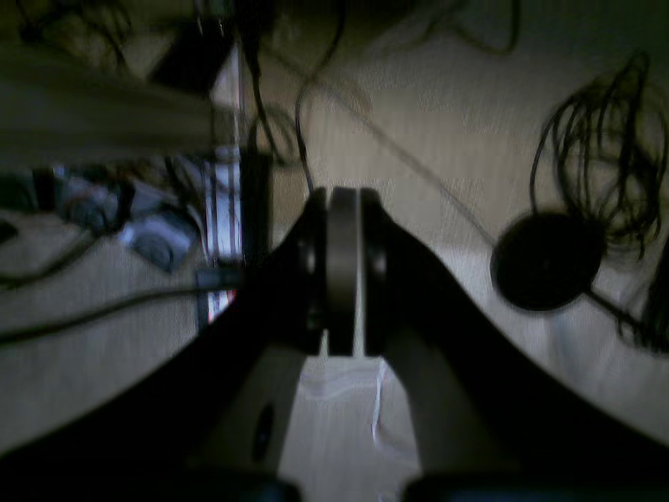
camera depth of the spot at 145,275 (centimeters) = 70.8
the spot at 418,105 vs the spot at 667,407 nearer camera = spot at 418,105
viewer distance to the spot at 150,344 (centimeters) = 74.5
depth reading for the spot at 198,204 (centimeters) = 66.2
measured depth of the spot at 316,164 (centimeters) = 65.6
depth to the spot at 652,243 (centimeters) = 72.4
